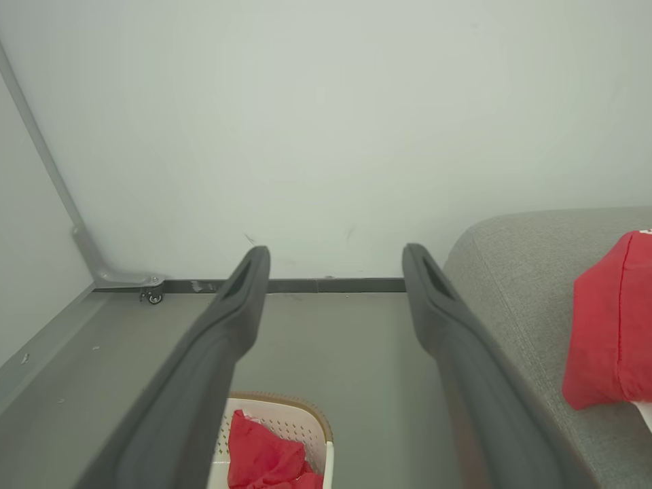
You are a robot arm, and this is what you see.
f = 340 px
what is distance of pixel (15, 277) to the camera
[centimetres]

76.3 cm.

Find the distance between pixel (23, 97) and the camera. [centimetres]

81.6 cm.

please estimate depth for pixel (363, 220)
[centimetres]

86.4 cm.

